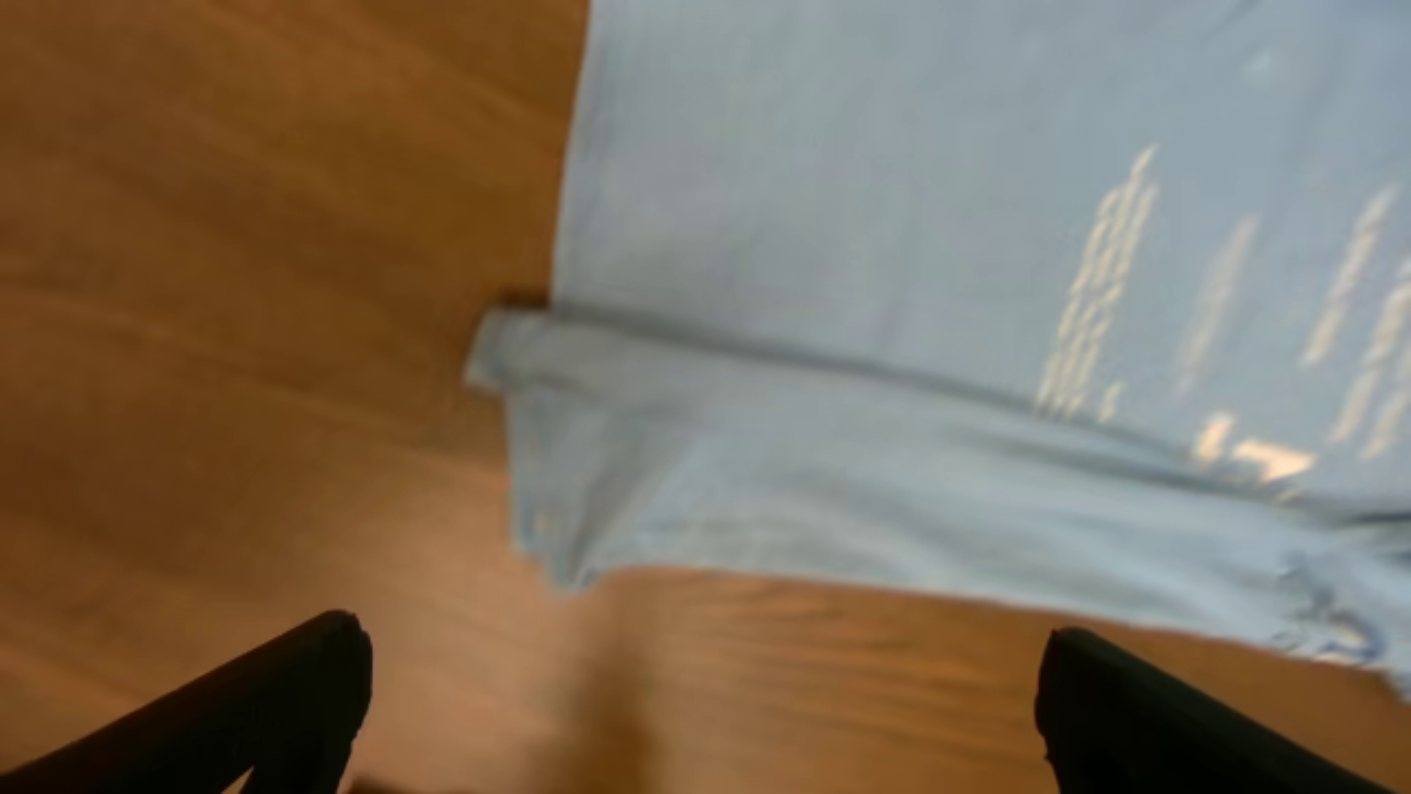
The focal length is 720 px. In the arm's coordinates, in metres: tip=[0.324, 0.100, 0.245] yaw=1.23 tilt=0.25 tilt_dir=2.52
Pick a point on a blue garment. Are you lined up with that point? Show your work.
Blue garment: at (966, 345)
Spot straight below the gripper: (669, 355)
Gap right in the picture ≈ 0.146 m
Gap up in the picture ≈ 0.004 m
Picture right, in the arm's axes = (cos(yaw), sin(yaw)) = (cos(1.23), sin(1.23)) = (0.334, 0.942)
Picture up, in the arm's axes = (-sin(yaw), cos(yaw)) = (-0.942, 0.334)
Move = gap right × picture right + gap up × picture up = 0.146 × (0.334, 0.942) + 0.004 × (-0.942, 0.334) = (0.045, 0.139) m
Target = tip + move = (0.324, 0.100) + (0.045, 0.139) = (0.369, 0.239) m
Distance to move = √(0.045² + 0.139²) = 0.146 m
Lined up (within 0.02 m)? 0.146 ≥ 0.02, so no
